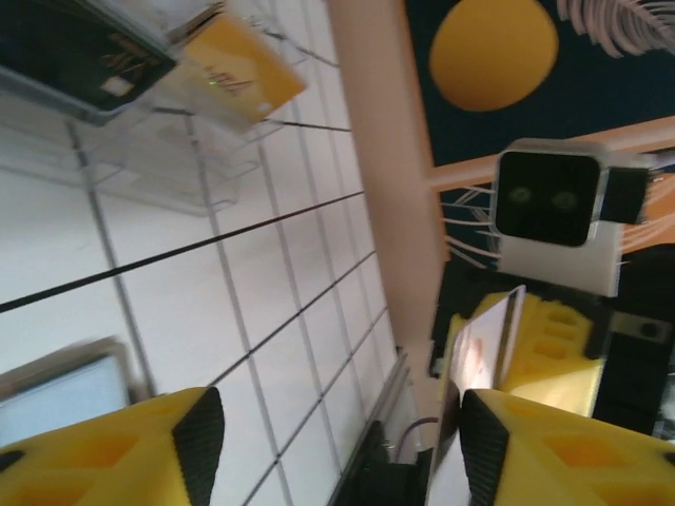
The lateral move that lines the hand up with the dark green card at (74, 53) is 0.112 meters left.
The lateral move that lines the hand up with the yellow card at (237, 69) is 0.059 meters left.
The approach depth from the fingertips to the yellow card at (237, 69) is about 0.193 meters.
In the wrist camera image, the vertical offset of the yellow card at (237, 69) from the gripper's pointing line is 0.062 meters up.
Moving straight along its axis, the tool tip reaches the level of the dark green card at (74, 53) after 0.125 meters.
